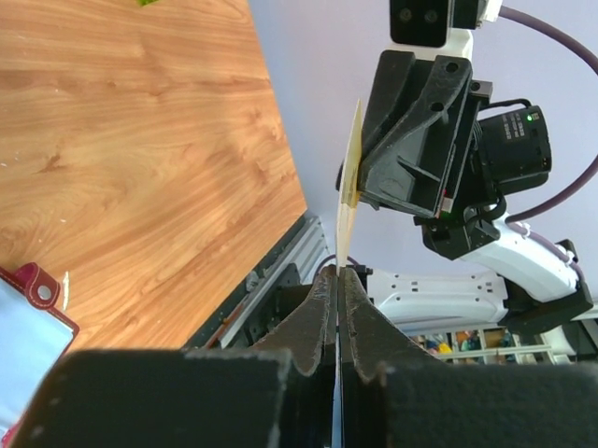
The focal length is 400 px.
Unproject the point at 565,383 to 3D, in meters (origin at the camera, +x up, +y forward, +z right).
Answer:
(-0.013, 0.030, 0.022)

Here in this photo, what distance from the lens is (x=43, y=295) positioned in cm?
26.9

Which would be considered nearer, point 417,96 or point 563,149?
point 417,96

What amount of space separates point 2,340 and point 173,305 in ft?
0.547

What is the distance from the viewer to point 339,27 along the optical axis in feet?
2.440

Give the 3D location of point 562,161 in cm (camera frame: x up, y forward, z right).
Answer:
(11.8, 70.2, 49.1)

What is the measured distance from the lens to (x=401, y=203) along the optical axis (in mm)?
221

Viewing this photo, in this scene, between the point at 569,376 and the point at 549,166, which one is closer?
the point at 569,376

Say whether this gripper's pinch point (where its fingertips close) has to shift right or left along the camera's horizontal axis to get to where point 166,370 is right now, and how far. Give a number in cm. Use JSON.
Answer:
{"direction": "left", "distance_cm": 2.5}

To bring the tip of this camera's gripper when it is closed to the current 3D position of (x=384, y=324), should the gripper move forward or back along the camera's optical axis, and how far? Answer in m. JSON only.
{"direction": "back", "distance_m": 0.058}

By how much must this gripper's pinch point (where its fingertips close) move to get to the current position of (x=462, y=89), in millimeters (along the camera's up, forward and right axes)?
(104, 95, 88)

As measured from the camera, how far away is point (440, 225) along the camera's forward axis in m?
0.364

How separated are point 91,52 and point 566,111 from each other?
72.8cm

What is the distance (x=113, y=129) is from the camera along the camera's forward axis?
1.285 feet

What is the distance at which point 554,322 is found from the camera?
48.5cm

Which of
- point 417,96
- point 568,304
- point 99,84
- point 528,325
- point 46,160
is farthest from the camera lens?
point 528,325

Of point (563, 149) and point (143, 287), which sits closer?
point (143, 287)

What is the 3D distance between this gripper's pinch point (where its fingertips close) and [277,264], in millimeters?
516

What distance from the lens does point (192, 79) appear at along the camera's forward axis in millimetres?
527

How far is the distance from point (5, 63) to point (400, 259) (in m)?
0.734

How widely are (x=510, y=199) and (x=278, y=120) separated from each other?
473 millimetres

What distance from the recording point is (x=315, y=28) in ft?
2.481

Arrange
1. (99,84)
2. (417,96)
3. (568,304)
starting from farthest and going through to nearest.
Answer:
(568,304)
(99,84)
(417,96)

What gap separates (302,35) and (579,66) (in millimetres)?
499

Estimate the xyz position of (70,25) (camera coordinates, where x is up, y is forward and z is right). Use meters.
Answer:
(0.171, 0.368, -0.195)

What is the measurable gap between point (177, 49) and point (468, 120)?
0.389m

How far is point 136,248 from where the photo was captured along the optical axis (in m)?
0.393
